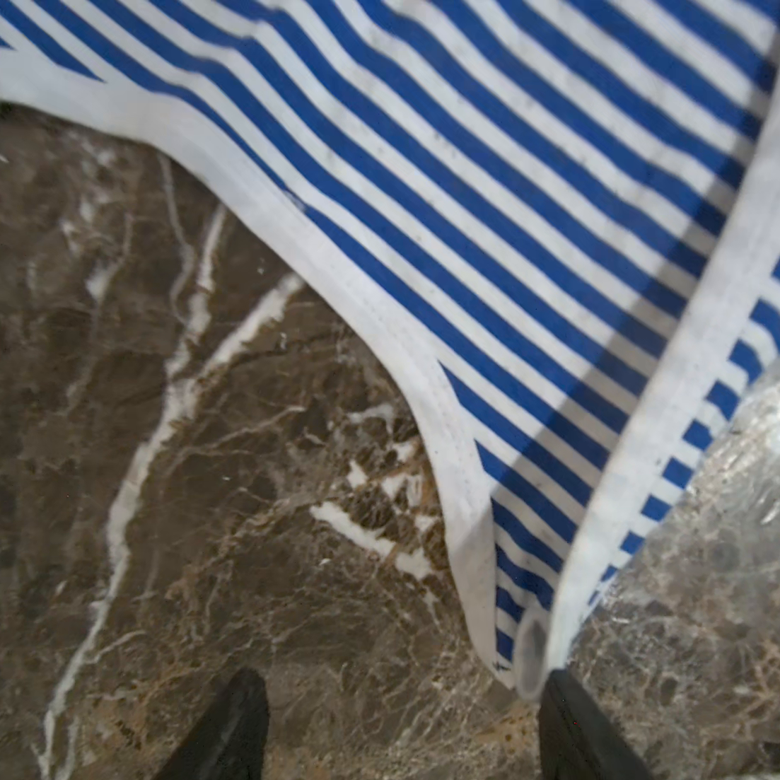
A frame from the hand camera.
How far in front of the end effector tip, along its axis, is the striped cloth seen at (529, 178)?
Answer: around 70 mm
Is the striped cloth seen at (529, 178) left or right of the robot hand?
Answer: right
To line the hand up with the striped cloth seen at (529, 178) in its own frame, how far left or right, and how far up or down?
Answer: 32 mm right, 85 mm up
